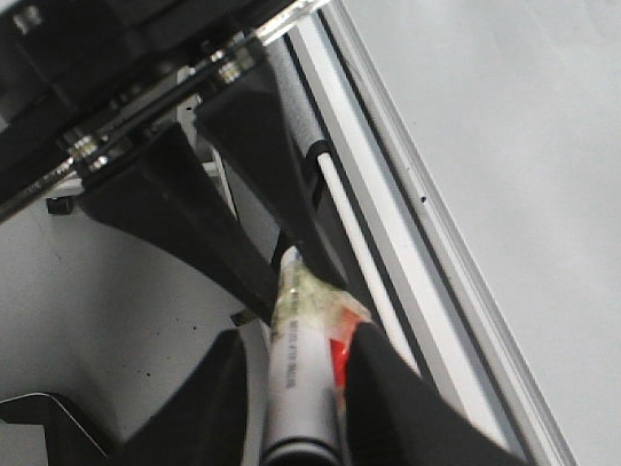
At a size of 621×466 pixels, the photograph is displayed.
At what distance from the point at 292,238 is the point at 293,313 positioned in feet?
0.096

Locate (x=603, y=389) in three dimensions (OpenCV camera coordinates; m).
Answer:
(0.106, 0.057, 0.209)

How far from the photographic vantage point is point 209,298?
45.43 inches

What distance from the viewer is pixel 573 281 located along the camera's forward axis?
214mm

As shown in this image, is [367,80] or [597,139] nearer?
[597,139]

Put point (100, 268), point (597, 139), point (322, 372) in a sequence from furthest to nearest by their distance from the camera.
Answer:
1. point (100, 268)
2. point (597, 139)
3. point (322, 372)

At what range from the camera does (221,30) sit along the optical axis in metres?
0.134

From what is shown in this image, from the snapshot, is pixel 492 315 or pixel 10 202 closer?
pixel 10 202

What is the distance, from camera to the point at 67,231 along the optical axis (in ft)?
3.835

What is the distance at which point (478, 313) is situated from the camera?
0.258m

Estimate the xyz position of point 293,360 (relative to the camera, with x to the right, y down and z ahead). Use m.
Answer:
(-0.003, 0.026, 0.118)

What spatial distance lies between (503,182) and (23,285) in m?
1.075

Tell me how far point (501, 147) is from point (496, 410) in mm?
128

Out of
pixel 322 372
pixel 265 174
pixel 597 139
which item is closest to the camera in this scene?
pixel 322 372

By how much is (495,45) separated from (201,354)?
37.70 inches

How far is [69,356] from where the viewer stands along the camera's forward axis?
1.039 m

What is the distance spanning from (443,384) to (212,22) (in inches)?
8.99

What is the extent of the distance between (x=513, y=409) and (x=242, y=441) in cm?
18.3

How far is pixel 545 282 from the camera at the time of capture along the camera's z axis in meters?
0.226

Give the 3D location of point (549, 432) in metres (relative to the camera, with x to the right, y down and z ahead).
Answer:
(0.097, 0.081, 0.234)

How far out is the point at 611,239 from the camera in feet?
0.641

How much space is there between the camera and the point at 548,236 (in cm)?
22.1

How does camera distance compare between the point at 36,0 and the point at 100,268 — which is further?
the point at 100,268
